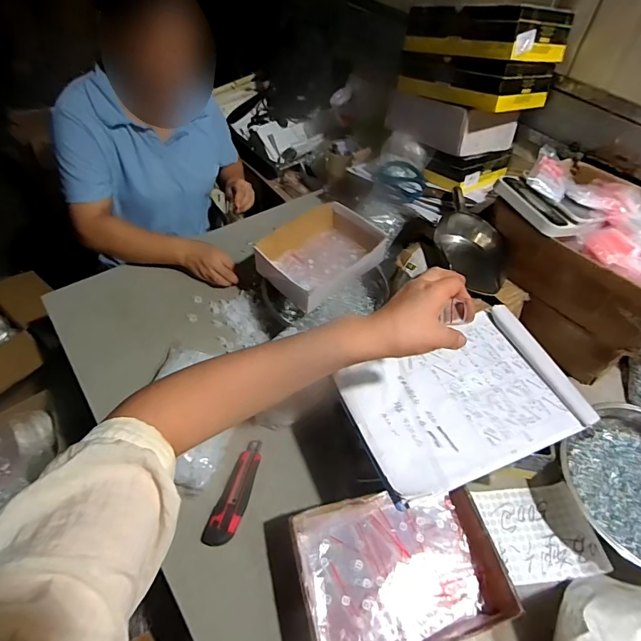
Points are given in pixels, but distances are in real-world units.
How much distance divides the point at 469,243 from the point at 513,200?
0.110 m

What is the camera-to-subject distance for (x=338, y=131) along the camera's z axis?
3.967ft

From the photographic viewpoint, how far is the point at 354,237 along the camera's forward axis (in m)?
0.957

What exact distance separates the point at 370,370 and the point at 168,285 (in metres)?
0.484

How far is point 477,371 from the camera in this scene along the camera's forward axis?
596 mm

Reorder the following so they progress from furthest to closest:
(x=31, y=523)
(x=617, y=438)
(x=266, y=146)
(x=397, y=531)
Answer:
(x=266, y=146) > (x=617, y=438) > (x=397, y=531) > (x=31, y=523)

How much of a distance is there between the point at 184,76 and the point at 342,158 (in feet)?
1.371

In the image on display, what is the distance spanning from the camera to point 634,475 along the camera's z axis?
26.14 inches

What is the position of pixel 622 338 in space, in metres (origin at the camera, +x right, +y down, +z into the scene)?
(0.489, 0.029, 0.675)

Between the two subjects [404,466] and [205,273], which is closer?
[404,466]

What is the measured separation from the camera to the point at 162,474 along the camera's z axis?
0.314 metres

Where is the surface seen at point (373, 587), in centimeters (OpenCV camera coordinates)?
(6.6, 33.3, 51.9)

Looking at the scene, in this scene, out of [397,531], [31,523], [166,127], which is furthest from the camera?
[166,127]

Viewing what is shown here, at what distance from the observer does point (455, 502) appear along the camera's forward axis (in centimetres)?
60.1

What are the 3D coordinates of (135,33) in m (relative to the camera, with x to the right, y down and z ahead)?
(-0.357, -0.554, 0.806)

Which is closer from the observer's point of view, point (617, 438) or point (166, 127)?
point (617, 438)

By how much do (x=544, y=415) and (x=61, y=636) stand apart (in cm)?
55.2

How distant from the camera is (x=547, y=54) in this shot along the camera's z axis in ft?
2.484

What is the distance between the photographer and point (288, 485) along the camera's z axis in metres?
0.643

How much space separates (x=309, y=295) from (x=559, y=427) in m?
0.429

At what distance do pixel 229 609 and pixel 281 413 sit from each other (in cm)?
27.8

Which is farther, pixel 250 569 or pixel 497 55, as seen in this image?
pixel 497 55

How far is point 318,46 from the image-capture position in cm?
127.5
